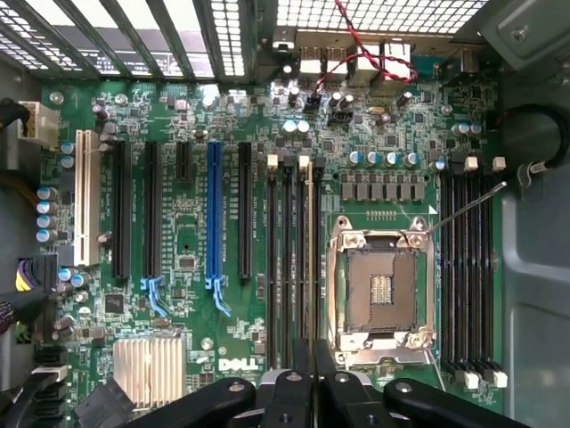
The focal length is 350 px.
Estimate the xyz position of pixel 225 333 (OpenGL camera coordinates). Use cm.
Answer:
(-4.0, -7.9, -24.0)

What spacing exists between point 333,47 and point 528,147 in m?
0.147

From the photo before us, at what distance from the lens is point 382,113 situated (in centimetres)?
25.1

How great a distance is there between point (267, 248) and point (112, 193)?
0.362 ft

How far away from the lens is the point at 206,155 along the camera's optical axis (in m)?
0.241

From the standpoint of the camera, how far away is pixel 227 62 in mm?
212

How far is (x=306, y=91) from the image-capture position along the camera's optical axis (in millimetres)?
247

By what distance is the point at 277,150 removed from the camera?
244 millimetres

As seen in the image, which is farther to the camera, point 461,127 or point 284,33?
point 461,127

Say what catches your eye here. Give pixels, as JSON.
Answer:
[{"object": "ram", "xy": [307, 259]}, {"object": "thin metal socket lever", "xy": [463, 209]}]

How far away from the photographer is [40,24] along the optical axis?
0.569 ft

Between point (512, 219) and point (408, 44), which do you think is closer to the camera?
point (408, 44)

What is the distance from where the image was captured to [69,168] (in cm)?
23.0

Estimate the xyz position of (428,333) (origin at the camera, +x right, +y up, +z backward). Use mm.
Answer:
(103, -83, -249)

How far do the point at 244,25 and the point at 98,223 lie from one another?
0.508 ft

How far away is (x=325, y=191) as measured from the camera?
24.7 centimetres

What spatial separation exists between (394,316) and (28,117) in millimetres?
260

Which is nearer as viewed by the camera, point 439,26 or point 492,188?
point 439,26
